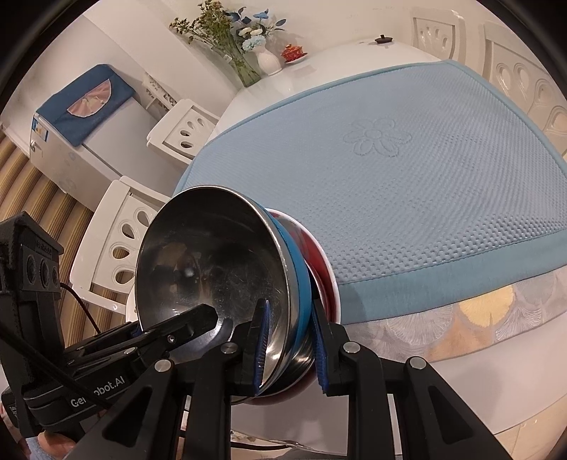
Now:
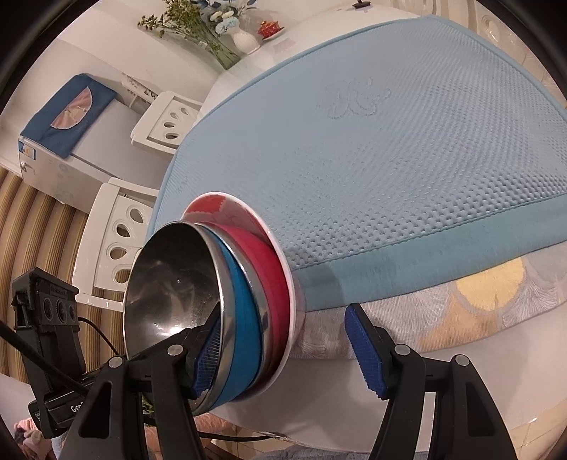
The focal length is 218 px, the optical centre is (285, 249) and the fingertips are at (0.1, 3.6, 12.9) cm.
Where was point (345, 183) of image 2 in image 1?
[370, 215]
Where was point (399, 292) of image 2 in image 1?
[413, 311]
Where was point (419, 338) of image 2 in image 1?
[427, 349]
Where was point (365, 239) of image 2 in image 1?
[387, 265]
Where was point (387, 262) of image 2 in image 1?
[404, 286]
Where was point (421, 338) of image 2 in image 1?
[430, 349]
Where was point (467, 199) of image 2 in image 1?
[471, 237]
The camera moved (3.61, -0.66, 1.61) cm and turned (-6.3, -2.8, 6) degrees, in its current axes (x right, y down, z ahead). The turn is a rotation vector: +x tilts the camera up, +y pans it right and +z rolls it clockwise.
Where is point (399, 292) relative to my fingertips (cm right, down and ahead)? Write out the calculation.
In image 1: (413, 311)
Lens distortion: too large to triangulate
Depth by eye ≈ 12.6 cm
Right of the camera ≈ 7.4 cm
Down from the camera ≈ 2.8 cm
Offset = (right, down, depth) - fingertips = (7.4, 2.8, 12.6) - (0.1, 3.6, 12.9) = (7.3, -0.8, -0.3) cm
Would the fingertips close on that exact spot? no
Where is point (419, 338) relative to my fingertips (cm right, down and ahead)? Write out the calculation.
In image 1: (427, 349)
Lens distortion: too large to triangulate
Depth by eye ≈ 11.2 cm
Right of the camera ≈ 8.5 cm
Down from the camera ≈ 5.7 cm
Offset = (right, down, depth) - fingertips = (8.5, 5.7, 11.2) - (0.1, 3.6, 12.9) = (8.4, 2.1, -1.7) cm
Would the fingertips close on that exact spot? no
